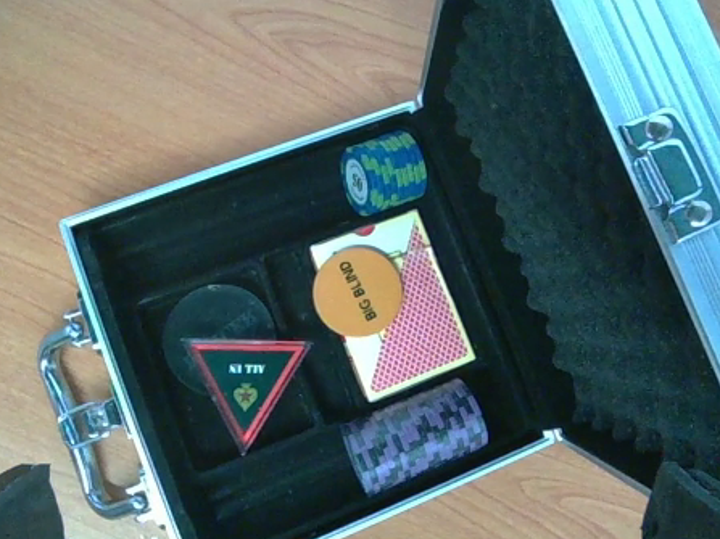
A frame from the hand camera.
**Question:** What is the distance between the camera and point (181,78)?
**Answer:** 0.377 m

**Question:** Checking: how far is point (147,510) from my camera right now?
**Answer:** 0.317 m

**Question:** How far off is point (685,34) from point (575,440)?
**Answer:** 0.221 m

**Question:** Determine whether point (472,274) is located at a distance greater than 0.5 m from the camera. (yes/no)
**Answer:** no

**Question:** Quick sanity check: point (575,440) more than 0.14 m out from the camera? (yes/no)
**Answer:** yes

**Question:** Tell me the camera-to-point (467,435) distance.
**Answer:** 0.328 m

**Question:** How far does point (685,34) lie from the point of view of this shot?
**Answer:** 0.150 m

